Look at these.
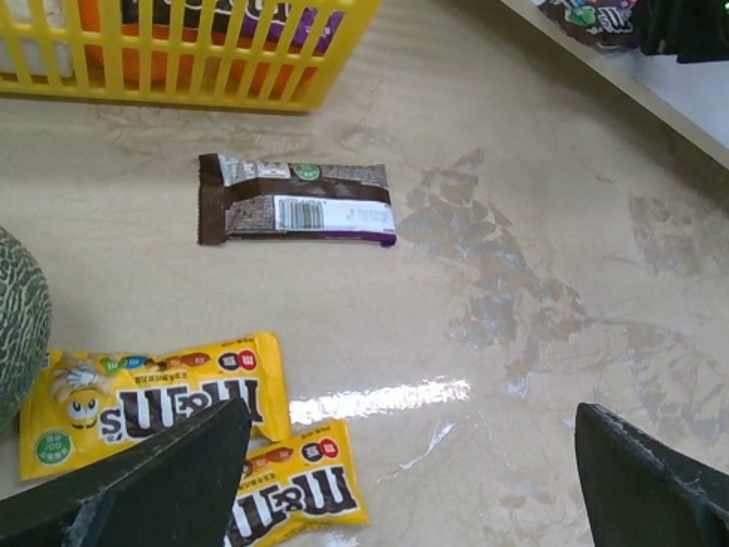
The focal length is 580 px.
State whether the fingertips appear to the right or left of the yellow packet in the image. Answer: right
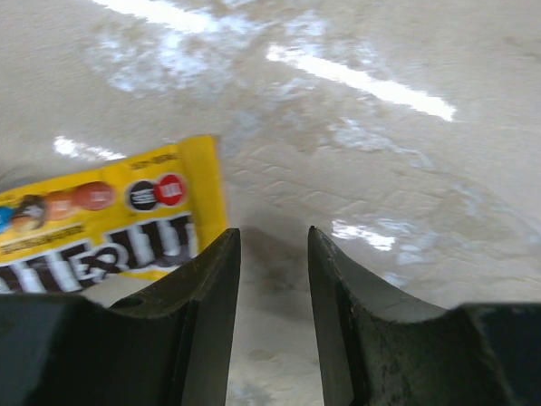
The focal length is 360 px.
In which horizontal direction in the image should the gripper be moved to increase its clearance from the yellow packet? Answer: right
